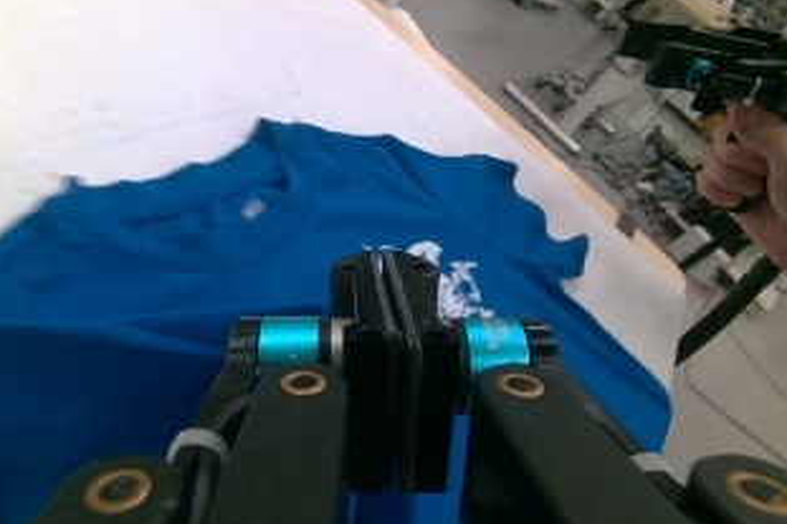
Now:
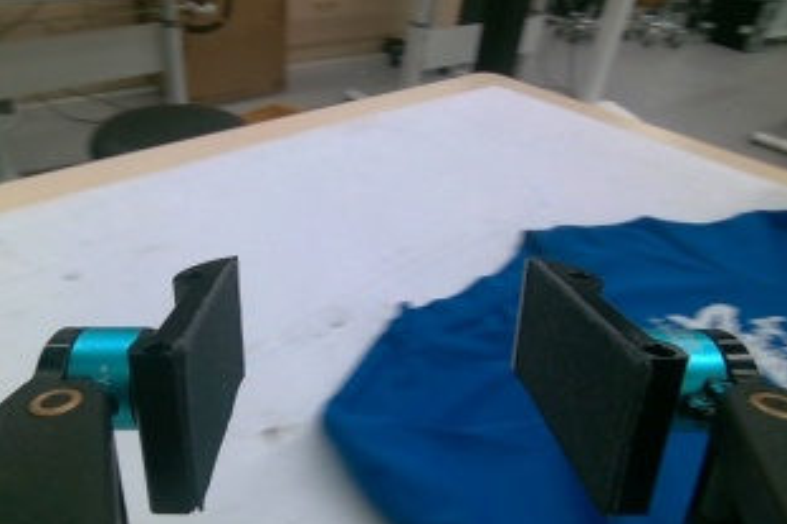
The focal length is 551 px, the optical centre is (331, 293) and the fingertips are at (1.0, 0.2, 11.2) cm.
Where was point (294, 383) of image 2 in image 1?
out of view
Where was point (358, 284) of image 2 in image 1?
[20, 138]
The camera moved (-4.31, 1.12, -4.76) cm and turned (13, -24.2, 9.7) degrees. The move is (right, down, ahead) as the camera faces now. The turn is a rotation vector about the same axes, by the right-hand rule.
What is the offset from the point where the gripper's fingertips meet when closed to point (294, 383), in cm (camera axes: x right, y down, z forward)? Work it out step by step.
Same point in image 1: out of view, so can't triangulate
Depth ~ 25.4 cm
Right of the camera = (x - centre x) * depth / focal length = (294 - 331) * 25.4 / 551 = -1.7 cm
Down from the camera = (y - centre y) * depth / focal length = (383 - 293) * 25.4 / 551 = 4.1 cm
From the fingertips = (right, down, depth) - fingertips = (-1.7, 4.1, 25.4) - (1.0, 0.2, 11.2) = (-2.7, 3.9, 14.2) cm
If I closed now, would that point be between the fingertips? no
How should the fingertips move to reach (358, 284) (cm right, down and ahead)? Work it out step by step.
Same point in image 1: (20, 138)
Lens distortion: small
Without the rotation = (20, 138) rotated by (-13, 24.2, -9.7) degrees = (276, 307)
Parallax in x = 276 - 358 = -82 px
Pixels from centre = 276 - 331 = -55 px
Depth = (focal length * move right - pixels from centre * move ahead) / parallax = (551 * (-4.31) - (-55) * (-4.76)) / (-82) = (-2374.81 - 261.8) / (-82) = -2636.61 / (-82) = 32.2 cm
Right of the camera = (x - centre x) * depth / focal length = (358 - 331) * 32.2 / 551 = 1.6 cm
Down from the camera = (y - centre y) * depth / focal length = (284 - 293) * 32.2 / 551 = -0.5 cm
From the fingertips = (right, down, depth) - fingertips = (1.6, -0.5, 32.2) - (1.0, 0.2, 11.2) = (0.6, -0.7, 21.0) cm
If I closed now, would that point be between the fingertips? no
